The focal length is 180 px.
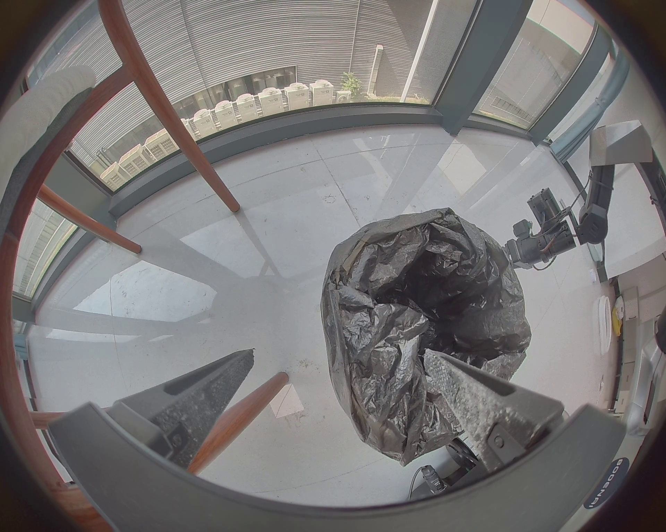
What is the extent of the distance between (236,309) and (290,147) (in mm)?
517

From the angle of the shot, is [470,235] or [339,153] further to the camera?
[339,153]

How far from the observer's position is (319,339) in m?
0.357

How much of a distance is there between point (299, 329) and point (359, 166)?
1.589 ft

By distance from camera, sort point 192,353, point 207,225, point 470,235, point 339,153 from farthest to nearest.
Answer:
point 339,153 → point 207,225 → point 192,353 → point 470,235

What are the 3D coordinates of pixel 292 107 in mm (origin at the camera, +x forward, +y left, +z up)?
(501, 144, 564)

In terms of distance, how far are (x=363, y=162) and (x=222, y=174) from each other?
0.443 metres

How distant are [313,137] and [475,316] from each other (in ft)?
2.191

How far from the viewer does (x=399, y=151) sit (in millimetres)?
549

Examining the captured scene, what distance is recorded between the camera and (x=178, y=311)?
347 millimetres

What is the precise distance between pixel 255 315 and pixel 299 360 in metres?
0.132

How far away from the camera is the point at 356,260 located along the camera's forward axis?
0.158 m

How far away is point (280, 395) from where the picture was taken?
12.34 inches

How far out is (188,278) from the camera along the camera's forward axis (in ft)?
1.223

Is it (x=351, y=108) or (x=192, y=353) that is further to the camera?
(x=351, y=108)

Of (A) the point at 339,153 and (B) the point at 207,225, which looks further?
(A) the point at 339,153

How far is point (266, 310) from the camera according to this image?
367 millimetres

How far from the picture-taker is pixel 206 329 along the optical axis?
34.2cm

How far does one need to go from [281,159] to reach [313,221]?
255mm

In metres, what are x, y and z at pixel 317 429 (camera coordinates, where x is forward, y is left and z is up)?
(0.295, 0.032, -0.340)

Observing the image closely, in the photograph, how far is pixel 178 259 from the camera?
385 millimetres

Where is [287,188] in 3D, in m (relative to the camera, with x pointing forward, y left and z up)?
(0.464, 0.124, 0.213)

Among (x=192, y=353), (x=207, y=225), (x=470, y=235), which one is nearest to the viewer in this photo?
(x=470, y=235)
